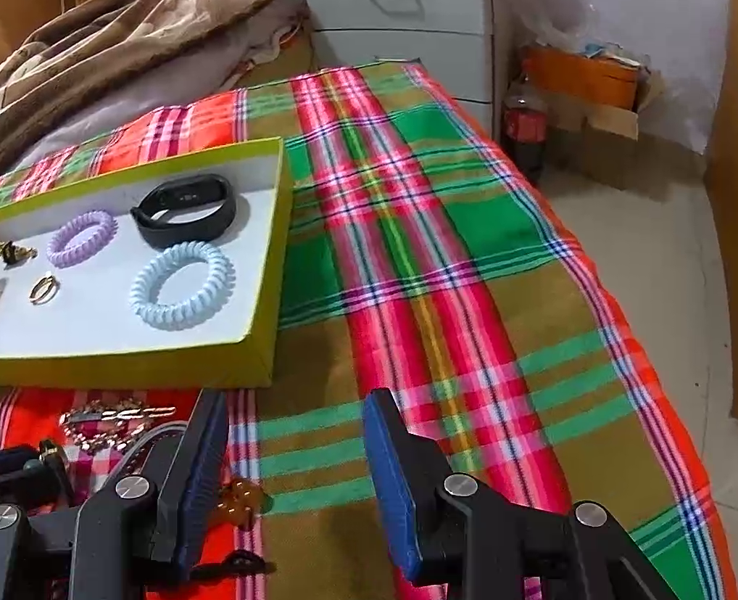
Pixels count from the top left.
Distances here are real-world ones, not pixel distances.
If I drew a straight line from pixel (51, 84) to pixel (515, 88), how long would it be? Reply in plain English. Taking depth into account, pixel (51, 84) and pixel (515, 88) are 94.3 centimeters apart.
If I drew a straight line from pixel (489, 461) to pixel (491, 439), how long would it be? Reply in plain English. Taking depth into account, pixel (489, 461) and pixel (491, 439) are 0.9 centimeters apart.
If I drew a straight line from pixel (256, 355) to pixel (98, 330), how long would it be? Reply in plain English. Taking depth into account, pixel (256, 355) and pixel (98, 330) are 10.9 centimeters apart.
